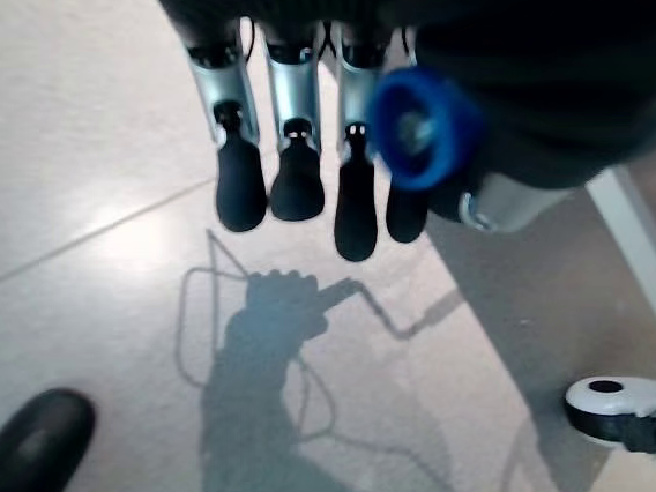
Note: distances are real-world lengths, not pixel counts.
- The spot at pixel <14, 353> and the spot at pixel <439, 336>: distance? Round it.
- 45 centimetres
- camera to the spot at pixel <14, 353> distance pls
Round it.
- 32 centimetres
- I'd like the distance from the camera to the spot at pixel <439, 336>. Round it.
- 48 centimetres
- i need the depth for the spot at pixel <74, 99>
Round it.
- 38 centimetres
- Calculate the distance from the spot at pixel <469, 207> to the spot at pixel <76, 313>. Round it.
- 38 centimetres
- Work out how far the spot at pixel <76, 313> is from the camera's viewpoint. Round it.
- 35 centimetres
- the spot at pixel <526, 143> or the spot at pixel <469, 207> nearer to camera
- The spot at pixel <526, 143>
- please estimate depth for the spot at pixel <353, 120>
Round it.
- 12 centimetres
